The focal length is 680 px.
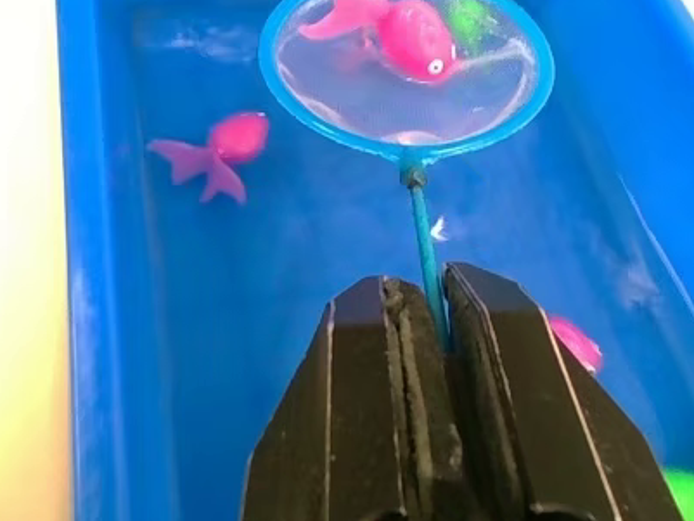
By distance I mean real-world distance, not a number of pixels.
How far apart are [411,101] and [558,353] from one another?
0.113 meters

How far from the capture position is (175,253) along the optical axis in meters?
0.216

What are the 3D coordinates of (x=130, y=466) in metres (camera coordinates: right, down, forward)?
(-0.041, 0.039, 0.132)

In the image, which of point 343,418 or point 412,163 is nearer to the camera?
point 343,418

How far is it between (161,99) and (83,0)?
55 mm

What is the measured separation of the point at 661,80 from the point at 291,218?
132mm

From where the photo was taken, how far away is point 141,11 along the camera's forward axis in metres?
0.259

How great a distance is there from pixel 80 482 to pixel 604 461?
0.100m

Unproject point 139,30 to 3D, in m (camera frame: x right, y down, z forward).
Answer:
(-0.079, -0.088, 0.258)

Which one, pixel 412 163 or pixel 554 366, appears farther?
pixel 412 163

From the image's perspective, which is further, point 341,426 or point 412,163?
point 412,163

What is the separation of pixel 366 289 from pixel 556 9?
235 mm

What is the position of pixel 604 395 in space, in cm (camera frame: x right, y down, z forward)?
(2.5, 1.3, 6.5)

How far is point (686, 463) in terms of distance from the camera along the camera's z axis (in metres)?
0.202

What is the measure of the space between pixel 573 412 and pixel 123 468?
9.5 cm

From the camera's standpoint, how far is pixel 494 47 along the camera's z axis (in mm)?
179

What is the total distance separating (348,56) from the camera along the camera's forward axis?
17.5 cm

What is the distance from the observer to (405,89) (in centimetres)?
17.1

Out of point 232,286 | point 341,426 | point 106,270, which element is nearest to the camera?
point 341,426

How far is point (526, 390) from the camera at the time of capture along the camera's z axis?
6.4 cm

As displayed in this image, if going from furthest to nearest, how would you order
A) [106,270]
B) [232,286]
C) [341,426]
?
[232,286], [106,270], [341,426]

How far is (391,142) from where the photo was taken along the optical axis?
6.36 inches

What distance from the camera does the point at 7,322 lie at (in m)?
0.218
